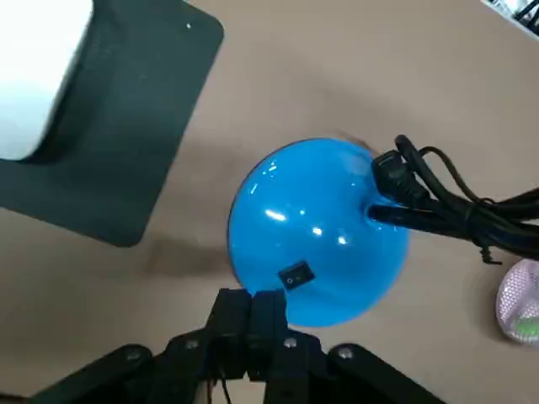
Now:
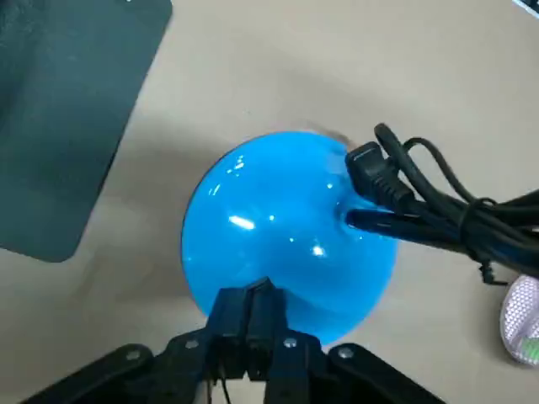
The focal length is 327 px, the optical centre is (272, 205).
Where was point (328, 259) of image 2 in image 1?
[351, 248]
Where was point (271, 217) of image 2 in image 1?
[304, 211]
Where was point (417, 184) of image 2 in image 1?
[431, 186]
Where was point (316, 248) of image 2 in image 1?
[340, 238]
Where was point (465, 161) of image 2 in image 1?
[468, 163]
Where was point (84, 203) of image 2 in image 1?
[149, 199]
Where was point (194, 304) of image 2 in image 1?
[239, 284]
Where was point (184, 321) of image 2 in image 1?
hidden
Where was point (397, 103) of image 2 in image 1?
[410, 113]
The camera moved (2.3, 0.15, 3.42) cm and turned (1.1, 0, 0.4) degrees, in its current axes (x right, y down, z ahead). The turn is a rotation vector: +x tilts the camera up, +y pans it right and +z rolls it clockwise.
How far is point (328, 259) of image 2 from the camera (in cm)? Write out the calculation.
In image 1: (351, 248)
Lens distortion: small
Without the rotation = (351, 248) rotated by (-1.1, 0, -0.4) degrees = (352, 254)
Disparity in x = 352 − 328 = 24 px
Pixels from centre = 352 − 272 = 80 px
Depth = (focal length × move right − pixels from centre × move ahead) ÷ disparity = (327 × 2.3 − 80 × 3.42) ÷ 24 = (752.1 − 273.6) ÷ 24 = 478.5 ÷ 24 = 19.9 cm
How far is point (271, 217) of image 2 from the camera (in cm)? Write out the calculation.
In image 1: (304, 211)
Lens distortion: small
Without the rotation = (304, 211) rotated by (-1.1, 0, -0.4) degrees = (304, 217)
Disparity in x = 304 − 271 = 33 px
Pixels from centre = 304 − 272 = 32 px
Depth = (focal length × move right − pixels from centre × move ahead) ÷ disparity = (327 × 2.3 − 32 × 3.42) ÷ 33 = (752.1 − 109.44) ÷ 33 = 642.66 ÷ 33 = 19.5 cm
